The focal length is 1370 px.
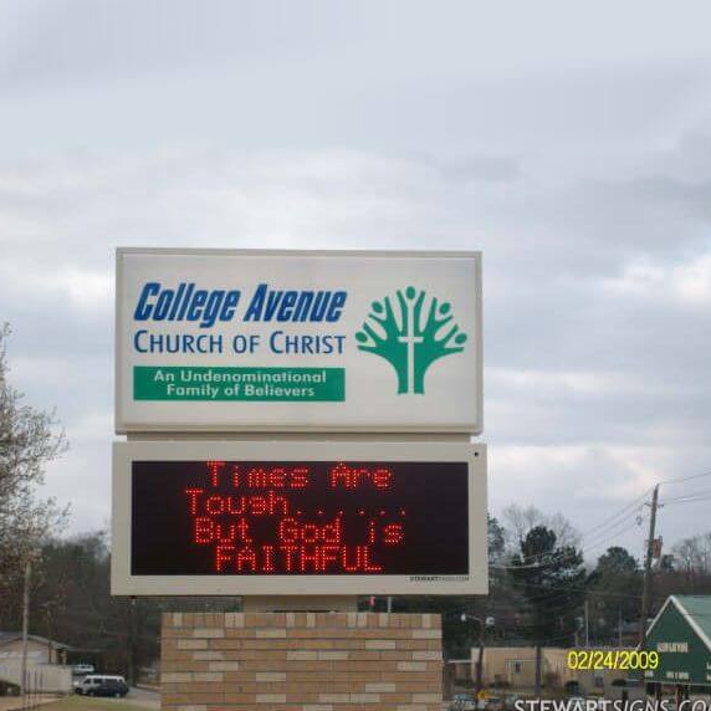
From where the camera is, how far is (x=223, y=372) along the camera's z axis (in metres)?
14.1

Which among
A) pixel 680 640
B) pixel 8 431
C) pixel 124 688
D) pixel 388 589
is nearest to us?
pixel 388 589

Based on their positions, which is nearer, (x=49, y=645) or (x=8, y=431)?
(x=8, y=431)

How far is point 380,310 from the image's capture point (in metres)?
14.3

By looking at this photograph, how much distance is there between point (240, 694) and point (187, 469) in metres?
2.34

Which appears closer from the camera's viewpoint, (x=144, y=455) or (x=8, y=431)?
(x=144, y=455)

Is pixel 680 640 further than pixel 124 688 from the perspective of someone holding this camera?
No

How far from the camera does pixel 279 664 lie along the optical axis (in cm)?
1388

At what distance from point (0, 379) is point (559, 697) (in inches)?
1903

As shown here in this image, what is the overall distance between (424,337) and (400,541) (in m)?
2.19

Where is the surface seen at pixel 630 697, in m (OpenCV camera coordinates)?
(9.28, 11.54, 46.06)

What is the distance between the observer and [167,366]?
14.1 m

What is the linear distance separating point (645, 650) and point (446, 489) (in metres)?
32.7

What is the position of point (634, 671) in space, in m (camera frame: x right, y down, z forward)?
(10.35, 11.74, 50.68)

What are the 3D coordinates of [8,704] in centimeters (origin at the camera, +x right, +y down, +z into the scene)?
(-1345, 1350, 5299)

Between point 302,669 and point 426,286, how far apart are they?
4.15 meters

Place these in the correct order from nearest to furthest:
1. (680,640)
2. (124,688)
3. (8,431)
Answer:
(8,431), (680,640), (124,688)

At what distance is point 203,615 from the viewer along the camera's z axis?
550 inches

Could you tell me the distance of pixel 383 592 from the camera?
13.6 metres

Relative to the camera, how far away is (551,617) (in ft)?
257

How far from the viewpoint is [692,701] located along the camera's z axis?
49.6m

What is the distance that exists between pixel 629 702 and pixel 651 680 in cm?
134

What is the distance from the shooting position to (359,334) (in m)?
14.3
